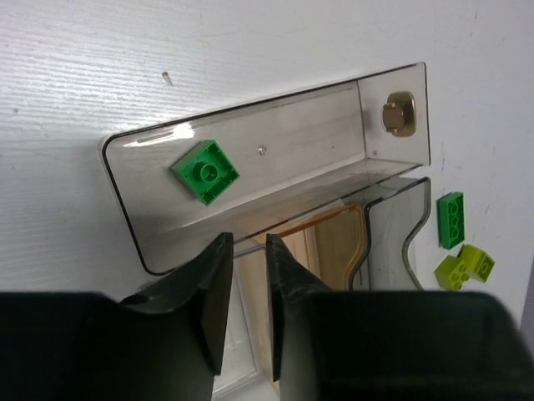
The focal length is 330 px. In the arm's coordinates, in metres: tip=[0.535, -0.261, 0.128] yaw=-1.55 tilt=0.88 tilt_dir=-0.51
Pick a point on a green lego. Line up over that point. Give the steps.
Green lego: at (206, 171)
Where the gripper would land: (181, 208)
Offset right in the image ≈ 0.013 m
Offset up in the image ≈ 0.027 m
Image right, in the arm's axes = (cos(yaw), sin(yaw)) = (cos(-1.55), sin(-1.55)) = (0.021, -1.000)
Image up, in the arm's axes = (-sin(yaw), cos(yaw)) = (1.000, 0.021)
Move = offset right × image right + offset up × image up = 0.013 × (0.021, -1.000) + 0.027 × (1.000, 0.021) = (0.027, -0.012) m
Goal = tip + move = (0.535, -0.261) + (0.027, -0.012) = (0.562, -0.273) m
Length of the move = √(0.027² + (-0.012)²) = 0.030 m
Lined up already (within 0.02 m)? 0.030 ≥ 0.02, so no
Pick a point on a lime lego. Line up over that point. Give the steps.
Lime lego: at (465, 267)
Where the gripper would land: (181, 208)
Offset right in the image ≈ 0.339 m
Offset up in the image ≈ -0.099 m
Image right, in the arm's axes = (cos(yaw), sin(yaw)) = (cos(-1.55), sin(-1.55)) = (0.021, -1.000)
Image up, in the arm's axes = (-sin(yaw), cos(yaw)) = (1.000, 0.021)
Move = offset right × image right + offset up × image up = 0.339 × (0.021, -1.000) + (-0.099) × (1.000, 0.021) = (-0.092, -0.341) m
Goal = tip + move = (0.535, -0.261) + (-0.092, -0.341) = (0.443, -0.602) m
Length of the move = √((-0.092)² + (-0.341)²) = 0.353 m
Lined up already (within 0.02 m)? 0.353 ≥ 0.02, so no
